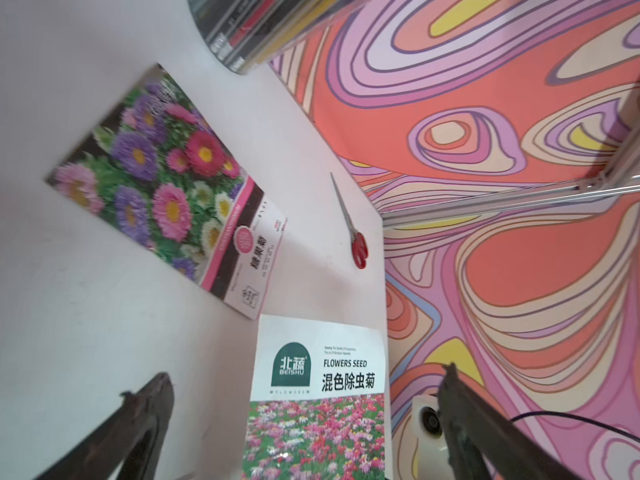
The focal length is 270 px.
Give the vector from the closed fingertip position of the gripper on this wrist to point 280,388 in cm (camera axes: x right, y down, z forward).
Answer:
(-1.7, 3.3, 6.4)

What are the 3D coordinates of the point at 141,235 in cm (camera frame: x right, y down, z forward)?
(-11.3, -0.3, 16.2)

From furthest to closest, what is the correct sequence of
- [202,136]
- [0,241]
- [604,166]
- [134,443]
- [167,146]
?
[604,166] → [202,136] → [167,146] → [0,241] → [134,443]

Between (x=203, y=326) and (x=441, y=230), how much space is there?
2.205 ft

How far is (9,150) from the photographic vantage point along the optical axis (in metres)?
0.11

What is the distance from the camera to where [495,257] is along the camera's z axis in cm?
65.3

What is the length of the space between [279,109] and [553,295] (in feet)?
2.10

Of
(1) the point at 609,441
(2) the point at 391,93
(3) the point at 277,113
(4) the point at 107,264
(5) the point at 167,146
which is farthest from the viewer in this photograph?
(1) the point at 609,441

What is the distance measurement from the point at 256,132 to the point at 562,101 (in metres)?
0.47

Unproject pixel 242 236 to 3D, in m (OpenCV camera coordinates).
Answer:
(-0.073, -0.003, 0.245)

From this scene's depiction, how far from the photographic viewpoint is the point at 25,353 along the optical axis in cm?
11.2

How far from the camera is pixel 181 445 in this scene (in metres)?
0.17

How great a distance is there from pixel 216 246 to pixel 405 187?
0.54 metres

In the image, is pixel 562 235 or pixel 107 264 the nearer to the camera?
pixel 107 264

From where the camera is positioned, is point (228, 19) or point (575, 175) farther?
point (575, 175)

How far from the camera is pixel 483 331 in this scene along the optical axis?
621mm

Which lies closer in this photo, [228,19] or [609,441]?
[228,19]

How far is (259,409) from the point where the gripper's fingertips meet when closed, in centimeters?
7.4

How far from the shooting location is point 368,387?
0.20 m

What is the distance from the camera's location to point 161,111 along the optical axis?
184 mm

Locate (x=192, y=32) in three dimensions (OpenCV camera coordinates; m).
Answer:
(-0.108, -0.164, 0.217)

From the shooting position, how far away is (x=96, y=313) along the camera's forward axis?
137 mm

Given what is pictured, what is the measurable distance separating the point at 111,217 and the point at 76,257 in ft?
0.09

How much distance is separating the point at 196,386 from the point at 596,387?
0.69 meters

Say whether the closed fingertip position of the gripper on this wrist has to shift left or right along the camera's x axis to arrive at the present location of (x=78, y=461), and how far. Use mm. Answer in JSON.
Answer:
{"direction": "left", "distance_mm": 47}

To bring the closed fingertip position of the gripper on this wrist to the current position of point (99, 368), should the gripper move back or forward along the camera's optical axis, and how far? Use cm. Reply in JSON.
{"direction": "forward", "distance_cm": 4.0}

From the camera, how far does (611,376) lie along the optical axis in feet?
1.69
